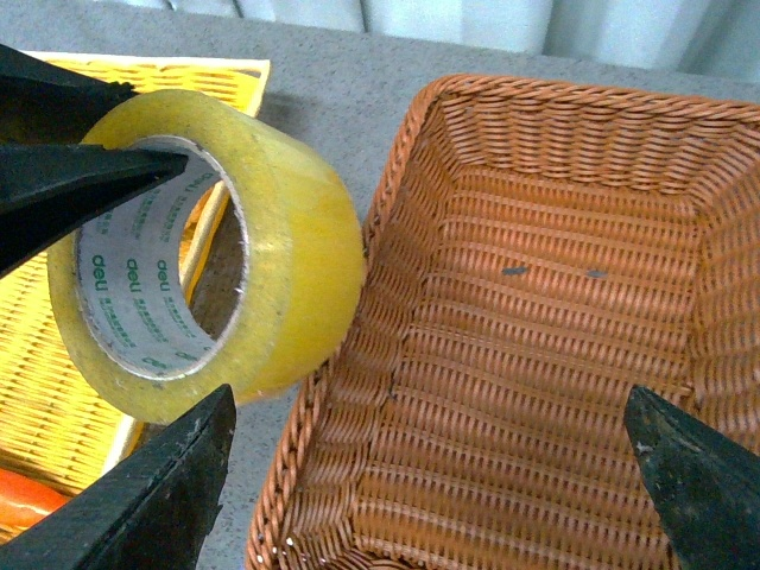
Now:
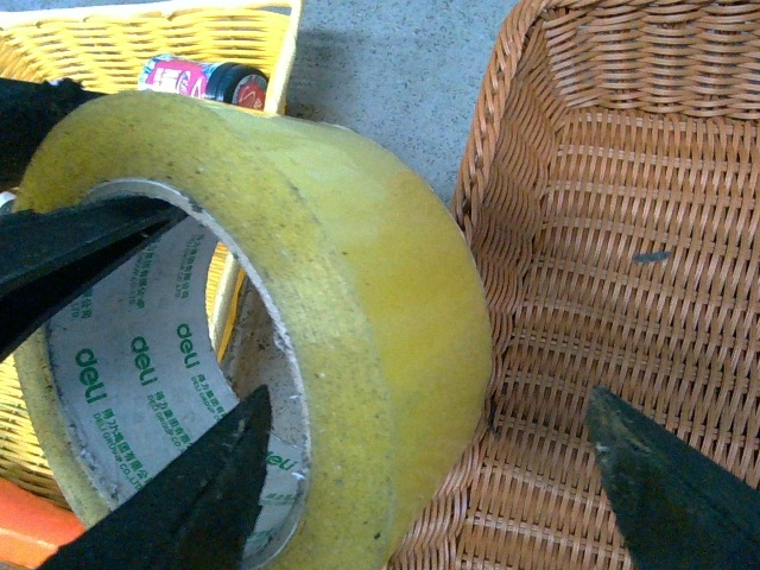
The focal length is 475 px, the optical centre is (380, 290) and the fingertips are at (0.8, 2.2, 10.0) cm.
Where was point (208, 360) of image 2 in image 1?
[176, 289]
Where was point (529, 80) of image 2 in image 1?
[431, 139]
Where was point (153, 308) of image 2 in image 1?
[145, 242]
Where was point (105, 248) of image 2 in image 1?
[134, 177]
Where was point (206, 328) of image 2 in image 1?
[176, 267]
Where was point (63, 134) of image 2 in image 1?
[121, 111]
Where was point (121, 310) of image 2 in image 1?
[125, 236]
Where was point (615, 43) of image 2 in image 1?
[493, 121]
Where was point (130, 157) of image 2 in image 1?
[163, 122]
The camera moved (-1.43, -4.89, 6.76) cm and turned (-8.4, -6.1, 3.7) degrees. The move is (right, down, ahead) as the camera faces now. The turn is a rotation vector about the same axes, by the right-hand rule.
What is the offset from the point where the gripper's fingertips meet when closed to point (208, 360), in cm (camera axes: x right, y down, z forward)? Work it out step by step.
Same point in image 1: (176, 289)
Lens distortion: small
With the camera's turn undone = (176, 289) rotated by (8.4, 6.1, -3.7) degrees = (230, 231)
Shift in y = 231 - 360 = -129 px
Pixels from centre = 231 - 290 = -59 px
Depth = (focal length * move down - pixels from centre * move ahead) / shift = (475 * (-4.89) - (-59) * 6.76) / (-129) = (-2322.75 - (-398.84)) / (-129) = -1923.91 / (-129) = 14.9 cm
Right of the camera = (x - centre x) * depth / focal length = (208 - 380) * 14.9 / 475 = -5.4 cm
Down from the camera = (y - centre y) * depth / focal length = (360 - 290) * 14.9 / 475 = 2.2 cm
Offset = (right, down, depth) - fingertips = (-5.4, 2.2, 14.9) - (0.8, 2.2, 10.0) = (-6.2, 0.0, 4.9) cm
Between the fingers? no
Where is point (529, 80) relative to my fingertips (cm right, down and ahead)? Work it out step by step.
Same point in image 1: (431, 139)
Lens distortion: small
With the camera's turn undone = (431, 139) rotated by (8.4, 6.1, -3.7) degrees = (475, 50)
Shift in x = 475 - 529 = -54 px
Pixels from centre = 475 - 380 = 95 px
Depth = (focal length * move right - pixels from centre * move ahead) / shift = (475 * (-1.43) - 95 * 6.76) / (-54) = (-679.25 - 642.2) / (-54) = -1321.45 / (-54) = 24.5 cm
Right of the camera = (x - centre x) * depth / focal length = (529 - 380) * 24.5 / 475 = 7.7 cm
Down from the camera = (y - centre y) * depth / focal length = (80 - 290) * 24.5 / 475 = -10.8 cm
Offset = (right, down, depth) - fingertips = (7.7, -10.8, 24.5) - (0.8, 2.2, 10.0) = (6.9, -13.0, 14.5) cm
Between the fingers? no
